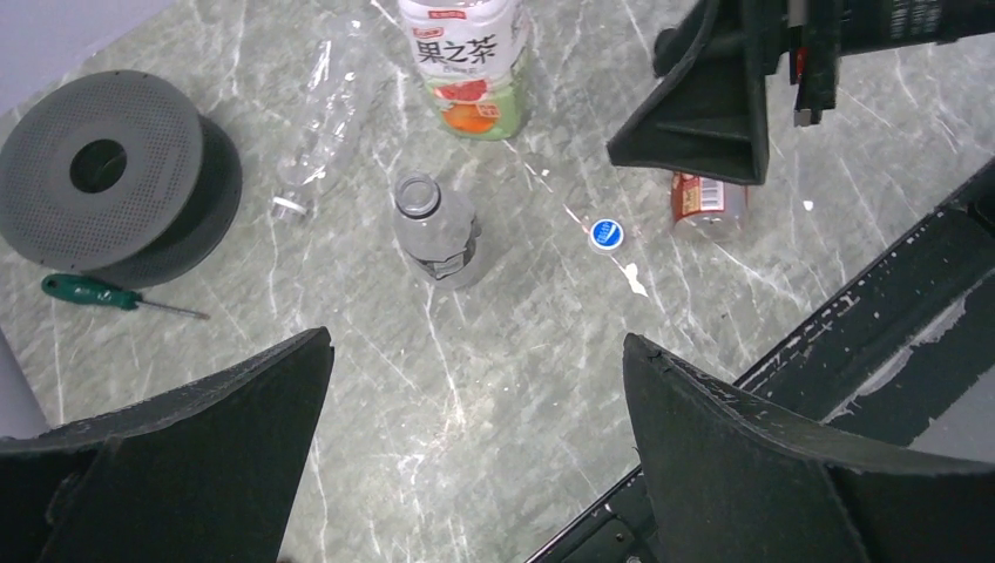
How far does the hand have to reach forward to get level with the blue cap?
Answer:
0.245 m
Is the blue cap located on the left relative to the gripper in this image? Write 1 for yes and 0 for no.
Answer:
0
